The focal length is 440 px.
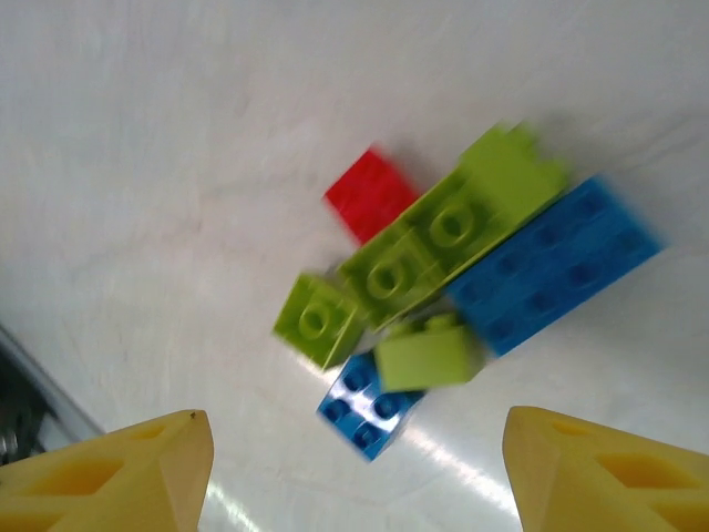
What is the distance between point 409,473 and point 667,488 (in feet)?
0.447

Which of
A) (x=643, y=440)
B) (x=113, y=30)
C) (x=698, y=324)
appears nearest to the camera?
(x=643, y=440)

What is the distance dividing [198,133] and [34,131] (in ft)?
0.565

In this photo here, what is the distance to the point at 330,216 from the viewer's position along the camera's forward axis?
0.210 meters

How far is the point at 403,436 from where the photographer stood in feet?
0.622

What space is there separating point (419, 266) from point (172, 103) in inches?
7.52

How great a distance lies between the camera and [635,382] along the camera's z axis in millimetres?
152

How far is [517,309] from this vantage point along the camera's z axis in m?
0.151

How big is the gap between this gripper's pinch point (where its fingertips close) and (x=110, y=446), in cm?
4.7

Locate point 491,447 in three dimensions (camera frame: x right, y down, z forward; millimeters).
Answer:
(57, 72, 173)

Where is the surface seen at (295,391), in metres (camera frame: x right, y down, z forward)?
(-0.027, 0.061, 0.215)

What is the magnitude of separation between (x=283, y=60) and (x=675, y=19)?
167mm

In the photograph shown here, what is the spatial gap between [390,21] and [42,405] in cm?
33.8

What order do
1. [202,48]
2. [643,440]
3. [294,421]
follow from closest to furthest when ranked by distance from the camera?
[643,440]
[294,421]
[202,48]

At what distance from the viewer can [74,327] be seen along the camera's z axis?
296mm

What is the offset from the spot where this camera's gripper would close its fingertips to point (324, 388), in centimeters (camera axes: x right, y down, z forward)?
(-1.4, 2.3, 11.5)

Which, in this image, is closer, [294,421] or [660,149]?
[660,149]

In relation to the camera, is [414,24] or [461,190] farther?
[414,24]

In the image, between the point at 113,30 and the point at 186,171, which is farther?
the point at 113,30

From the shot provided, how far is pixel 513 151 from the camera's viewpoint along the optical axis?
144 mm

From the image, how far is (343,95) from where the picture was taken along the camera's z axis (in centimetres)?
20.9

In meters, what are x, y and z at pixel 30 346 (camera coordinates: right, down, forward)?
(-0.236, 0.058, 0.319)

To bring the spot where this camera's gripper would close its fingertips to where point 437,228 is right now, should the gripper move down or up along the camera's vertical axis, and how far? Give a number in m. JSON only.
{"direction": "up", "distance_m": 0.050}

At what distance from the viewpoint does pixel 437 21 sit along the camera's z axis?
0.189m

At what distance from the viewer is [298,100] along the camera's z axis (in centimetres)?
22.0

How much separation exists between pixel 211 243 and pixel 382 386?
0.130 meters

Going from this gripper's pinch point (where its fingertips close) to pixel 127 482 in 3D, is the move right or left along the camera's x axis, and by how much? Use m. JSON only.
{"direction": "left", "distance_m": 0.034}
